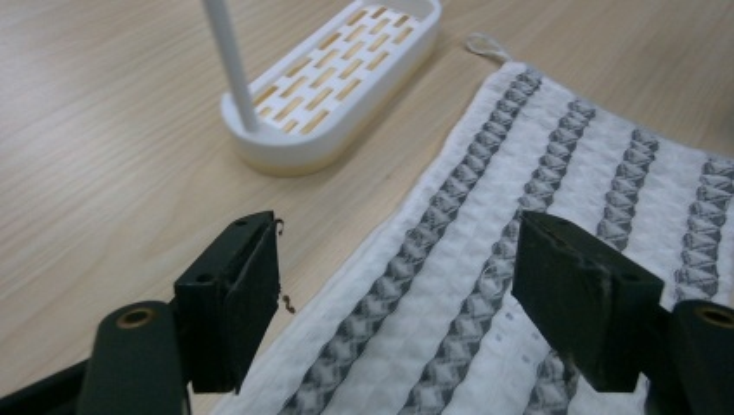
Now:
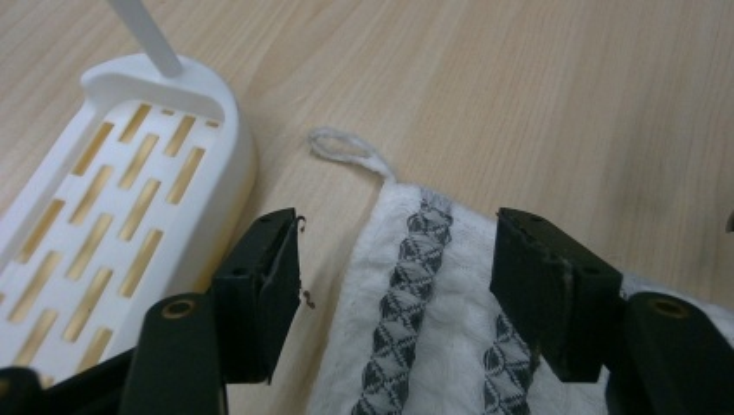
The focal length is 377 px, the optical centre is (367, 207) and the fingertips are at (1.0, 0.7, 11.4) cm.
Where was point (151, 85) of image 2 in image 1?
out of view
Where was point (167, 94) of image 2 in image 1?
[399, 1]
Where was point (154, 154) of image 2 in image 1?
[387, 26]
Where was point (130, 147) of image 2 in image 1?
[375, 21]
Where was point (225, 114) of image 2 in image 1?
[434, 8]
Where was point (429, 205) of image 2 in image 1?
[530, 73]
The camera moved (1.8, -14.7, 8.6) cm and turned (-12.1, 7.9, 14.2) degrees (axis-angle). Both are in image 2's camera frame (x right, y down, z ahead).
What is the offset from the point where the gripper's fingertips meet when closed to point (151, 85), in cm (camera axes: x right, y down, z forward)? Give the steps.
In image 1: out of view, so can't triangulate
Depth ≈ 12.6 cm
Right of the camera = (x − centre x) × depth ÷ focal length = (151 − 367) × 12.6 ÷ 377 = -7.2 cm
Down from the camera = (y − centre y) × depth ÷ focal length = (85 − 207) × 12.6 ÷ 377 = -4.1 cm
From the fingertips = (right, down, depth) − fingertips = (-7.2, -4.1, 12.6) − (1.0, 0.7, 11.4) = (-8.2, -4.8, 1.2) cm
Would the fingertips close on that exact spot? no
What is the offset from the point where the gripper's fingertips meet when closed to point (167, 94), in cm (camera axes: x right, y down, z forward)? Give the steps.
In image 1: (399, 1)
Lens distortion: small
Corrected for the turn = (399, 1) rotated by (12.1, -7.9, -14.2) degrees = (277, -114)
Parallax in y = -114 − 94 = -208 px
Pixels from centre = -114 − 207 = -321 px
Depth = (focal length × move down − pixels from centre × move ahead) ÷ parallax = (377 × (-14.7) − (-321) × 8.6) ÷ (-208) = (-5541.9 − (-2760.6)) ÷ (-208) = -2781.3 ÷ (-208) = 13.4 cm
Right of the camera = (x − centre x) × depth ÷ focal length = (167 − 367) × 13.4 ÷ 377 = -7.1 cm
Down from the camera = (y − centre y) × depth ÷ focal length = (94 − 207) × 13.4 ÷ 377 = -4.0 cm
From the fingertips = (right, down, depth) − fingertips = (-7.1, -4.0, 13.4) − (1.0, 0.7, 11.4) = (-8.1, -4.7, 2.0) cm
Would the fingertips close on that exact spot? no
